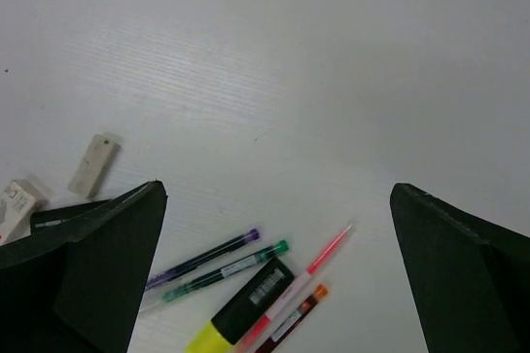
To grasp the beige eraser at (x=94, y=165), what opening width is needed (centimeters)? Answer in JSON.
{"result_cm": 2.2}

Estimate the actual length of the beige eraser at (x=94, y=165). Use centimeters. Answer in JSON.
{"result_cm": 5.5}

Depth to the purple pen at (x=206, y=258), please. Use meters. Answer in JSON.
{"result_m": 0.318}

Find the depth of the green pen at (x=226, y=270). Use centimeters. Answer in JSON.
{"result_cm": 31.4}

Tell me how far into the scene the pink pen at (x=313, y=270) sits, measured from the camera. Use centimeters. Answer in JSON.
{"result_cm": 31.4}

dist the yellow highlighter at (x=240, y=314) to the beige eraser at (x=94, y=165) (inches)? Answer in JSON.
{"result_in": 6.9}

